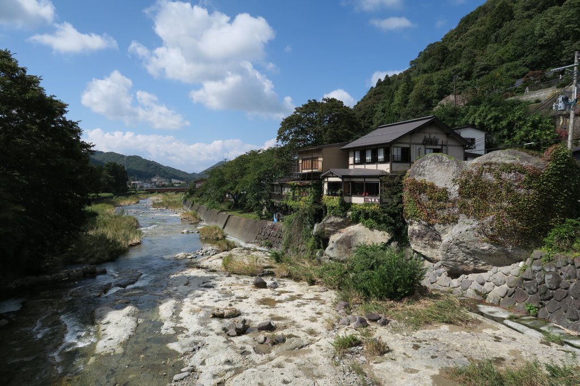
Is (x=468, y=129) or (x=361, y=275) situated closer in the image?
(x=361, y=275)

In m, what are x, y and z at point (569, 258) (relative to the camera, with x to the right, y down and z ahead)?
(10.37, 2.43, 10.25)

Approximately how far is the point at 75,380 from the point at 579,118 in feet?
130

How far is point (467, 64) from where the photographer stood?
51500mm

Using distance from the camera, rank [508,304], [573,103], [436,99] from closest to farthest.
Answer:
1. [508,304]
2. [573,103]
3. [436,99]

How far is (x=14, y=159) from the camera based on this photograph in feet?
46.6

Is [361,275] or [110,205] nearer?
[361,275]

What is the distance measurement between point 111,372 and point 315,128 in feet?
110

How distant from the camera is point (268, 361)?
28.3 ft

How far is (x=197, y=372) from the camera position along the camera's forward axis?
27.1ft

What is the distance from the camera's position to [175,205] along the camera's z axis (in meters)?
71.1

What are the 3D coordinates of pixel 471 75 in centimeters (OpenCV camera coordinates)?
(3326, -2153, 5062)

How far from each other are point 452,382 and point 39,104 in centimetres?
2149

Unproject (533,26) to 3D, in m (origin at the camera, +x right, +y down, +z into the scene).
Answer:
(37.59, -25.77, 42.69)

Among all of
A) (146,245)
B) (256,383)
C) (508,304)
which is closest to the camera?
(256,383)

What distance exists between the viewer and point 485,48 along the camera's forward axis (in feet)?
187

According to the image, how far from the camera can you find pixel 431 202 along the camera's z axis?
15555mm

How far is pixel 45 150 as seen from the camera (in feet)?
49.8

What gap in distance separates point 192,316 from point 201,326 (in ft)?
3.94

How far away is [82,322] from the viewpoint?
1178 cm

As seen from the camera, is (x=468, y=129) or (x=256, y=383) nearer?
(x=256, y=383)

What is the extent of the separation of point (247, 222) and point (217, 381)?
90.0ft

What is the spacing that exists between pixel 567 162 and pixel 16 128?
26272 millimetres
